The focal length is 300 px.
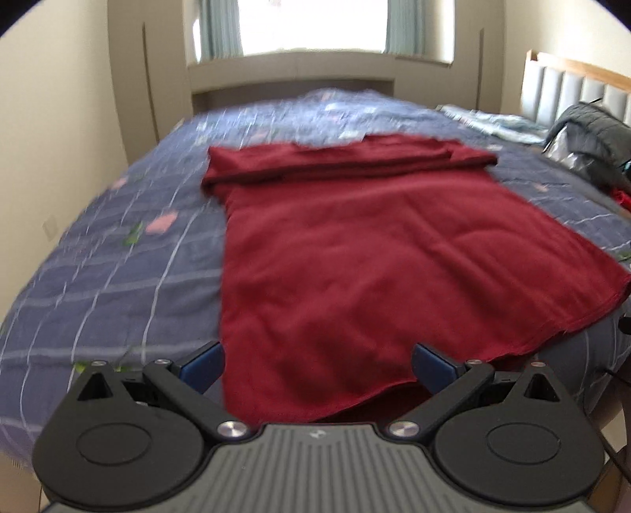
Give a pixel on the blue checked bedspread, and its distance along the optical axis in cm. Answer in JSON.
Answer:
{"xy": [118, 253], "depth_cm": 26.8}

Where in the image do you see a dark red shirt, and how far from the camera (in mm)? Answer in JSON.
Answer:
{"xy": [355, 253], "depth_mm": 231}

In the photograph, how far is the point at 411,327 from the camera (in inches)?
6.65

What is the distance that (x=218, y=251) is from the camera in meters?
0.248

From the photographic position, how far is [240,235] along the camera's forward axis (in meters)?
0.248

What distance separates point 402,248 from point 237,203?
18.9 cm

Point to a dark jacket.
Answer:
[592,134]

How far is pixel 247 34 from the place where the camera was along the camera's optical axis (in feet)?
5.481

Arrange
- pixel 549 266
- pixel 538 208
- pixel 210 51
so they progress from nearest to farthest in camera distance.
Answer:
pixel 549 266 < pixel 538 208 < pixel 210 51

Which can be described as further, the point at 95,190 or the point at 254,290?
the point at 95,190

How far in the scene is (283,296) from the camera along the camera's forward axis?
193 mm

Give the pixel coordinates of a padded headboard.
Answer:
(572, 85)

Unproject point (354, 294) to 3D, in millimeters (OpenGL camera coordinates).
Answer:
(22, -14, -191)

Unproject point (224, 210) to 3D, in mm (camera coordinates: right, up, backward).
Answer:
(-110, 72, -317)

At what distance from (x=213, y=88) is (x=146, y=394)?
1986 millimetres

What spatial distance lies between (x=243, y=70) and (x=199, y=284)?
6.001 feet

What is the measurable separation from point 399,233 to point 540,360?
161mm

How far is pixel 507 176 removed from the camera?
1.355 ft

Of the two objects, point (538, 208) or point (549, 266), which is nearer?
point (549, 266)

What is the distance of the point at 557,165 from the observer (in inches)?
26.17

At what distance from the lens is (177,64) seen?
4.313ft
